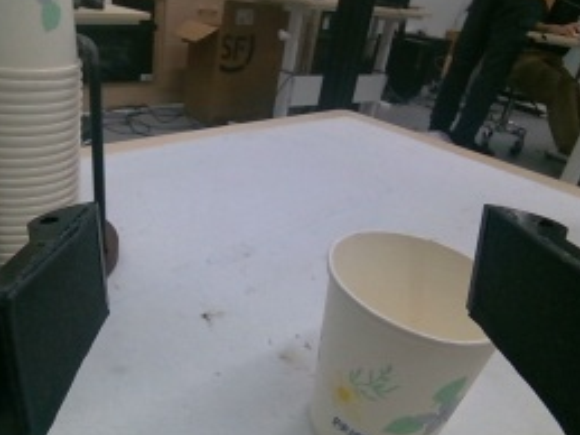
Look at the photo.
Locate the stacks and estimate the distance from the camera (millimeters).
(10, 115), 217 mm
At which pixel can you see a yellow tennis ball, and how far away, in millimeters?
Yellow tennis ball not visible
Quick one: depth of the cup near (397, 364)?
166 mm
